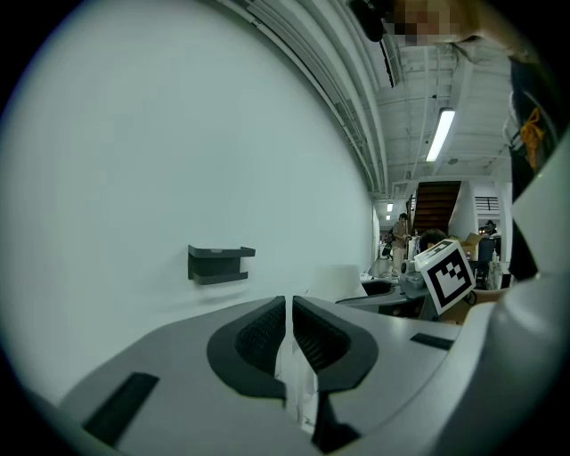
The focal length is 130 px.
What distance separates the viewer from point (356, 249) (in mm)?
1928

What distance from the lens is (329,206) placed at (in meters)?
1.069

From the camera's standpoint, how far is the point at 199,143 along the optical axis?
32.9 centimetres

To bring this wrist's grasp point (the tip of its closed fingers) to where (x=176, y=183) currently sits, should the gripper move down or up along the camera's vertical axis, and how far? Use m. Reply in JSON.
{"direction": "up", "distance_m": 0.174}

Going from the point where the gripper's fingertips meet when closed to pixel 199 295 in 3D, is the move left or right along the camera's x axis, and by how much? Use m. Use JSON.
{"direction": "left", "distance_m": 0.267}

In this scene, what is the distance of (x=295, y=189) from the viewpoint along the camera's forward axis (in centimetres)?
70.9

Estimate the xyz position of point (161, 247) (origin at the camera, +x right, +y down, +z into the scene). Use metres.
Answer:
(-0.317, 0.047, 0.267)

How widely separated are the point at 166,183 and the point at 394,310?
1.712 ft

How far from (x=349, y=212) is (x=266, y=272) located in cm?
140.8

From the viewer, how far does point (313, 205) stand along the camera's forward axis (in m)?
0.867

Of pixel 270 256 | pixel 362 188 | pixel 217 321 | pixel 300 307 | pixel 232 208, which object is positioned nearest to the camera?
pixel 217 321

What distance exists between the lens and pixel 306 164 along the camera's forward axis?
2.660 feet

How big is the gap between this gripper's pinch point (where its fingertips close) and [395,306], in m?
0.136

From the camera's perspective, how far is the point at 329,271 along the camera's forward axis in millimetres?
186

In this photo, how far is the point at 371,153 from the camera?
5.697 ft

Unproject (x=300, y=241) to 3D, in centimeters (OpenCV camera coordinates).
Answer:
(7.7, 7.4, 74.2)

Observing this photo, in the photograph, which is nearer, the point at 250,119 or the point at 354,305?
the point at 354,305

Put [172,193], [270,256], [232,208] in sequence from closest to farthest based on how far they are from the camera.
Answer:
1. [172,193]
2. [232,208]
3. [270,256]

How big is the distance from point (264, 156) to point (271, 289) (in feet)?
1.910

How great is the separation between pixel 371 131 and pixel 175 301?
7.695 ft

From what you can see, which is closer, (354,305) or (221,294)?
(354,305)

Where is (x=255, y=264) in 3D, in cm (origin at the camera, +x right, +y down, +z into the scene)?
(-12.2, 14.1, 50.1)

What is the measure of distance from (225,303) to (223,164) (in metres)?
0.469

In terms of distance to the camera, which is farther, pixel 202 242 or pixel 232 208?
pixel 232 208

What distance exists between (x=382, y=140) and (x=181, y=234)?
90.82 inches

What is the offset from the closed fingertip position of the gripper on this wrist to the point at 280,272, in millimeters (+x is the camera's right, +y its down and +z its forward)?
(-39, 154, 498)

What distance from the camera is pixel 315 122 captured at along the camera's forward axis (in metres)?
0.953
